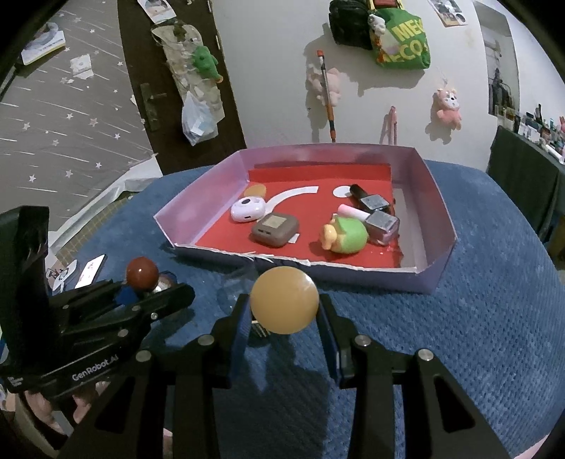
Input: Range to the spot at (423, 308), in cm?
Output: 15.7 cm
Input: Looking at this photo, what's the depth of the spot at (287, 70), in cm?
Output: 103.2 cm
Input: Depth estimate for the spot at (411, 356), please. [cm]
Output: 7.1 cm
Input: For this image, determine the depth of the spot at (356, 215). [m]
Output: 0.241 m
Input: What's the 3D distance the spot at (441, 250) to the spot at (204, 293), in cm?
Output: 23.7 cm
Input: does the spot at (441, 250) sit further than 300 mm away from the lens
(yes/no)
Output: no
